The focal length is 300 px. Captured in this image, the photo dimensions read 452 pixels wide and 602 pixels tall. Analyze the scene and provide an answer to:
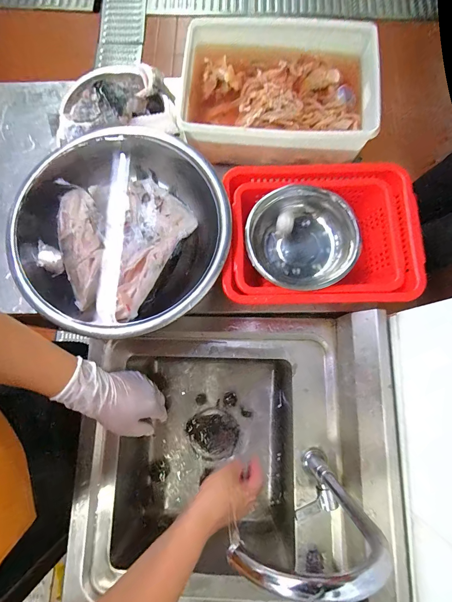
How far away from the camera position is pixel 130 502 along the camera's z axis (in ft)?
2.10

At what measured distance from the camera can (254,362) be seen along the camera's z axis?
27.65 inches

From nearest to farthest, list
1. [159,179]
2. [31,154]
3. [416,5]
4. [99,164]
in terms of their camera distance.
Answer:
1. [99,164]
2. [159,179]
3. [31,154]
4. [416,5]

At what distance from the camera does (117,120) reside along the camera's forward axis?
0.54 metres

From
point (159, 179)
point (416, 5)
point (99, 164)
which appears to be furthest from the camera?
point (416, 5)

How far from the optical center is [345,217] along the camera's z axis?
1.538 ft

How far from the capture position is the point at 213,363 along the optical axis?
70.3cm

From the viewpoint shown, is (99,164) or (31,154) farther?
(31,154)

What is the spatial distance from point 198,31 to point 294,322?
0.58 m

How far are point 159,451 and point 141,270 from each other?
0.43 m

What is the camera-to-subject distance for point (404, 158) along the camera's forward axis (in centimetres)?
183.1

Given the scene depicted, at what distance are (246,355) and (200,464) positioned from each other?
0.985 ft

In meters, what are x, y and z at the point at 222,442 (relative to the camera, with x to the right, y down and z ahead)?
(-0.009, 0.319, 0.666)

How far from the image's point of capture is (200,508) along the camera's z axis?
399mm

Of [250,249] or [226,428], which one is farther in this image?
[226,428]

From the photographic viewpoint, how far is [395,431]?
423 mm

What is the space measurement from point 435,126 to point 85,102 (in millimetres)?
2011

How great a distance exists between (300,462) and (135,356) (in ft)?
1.17

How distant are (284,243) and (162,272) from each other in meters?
0.22

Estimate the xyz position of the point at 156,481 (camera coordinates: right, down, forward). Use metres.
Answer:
(-0.155, 0.401, 0.655)

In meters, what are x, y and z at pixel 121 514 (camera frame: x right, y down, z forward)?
(-0.222, 0.455, 0.629)

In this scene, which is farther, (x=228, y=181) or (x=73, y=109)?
(x=73, y=109)

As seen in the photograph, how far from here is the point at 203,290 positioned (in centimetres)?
44.4
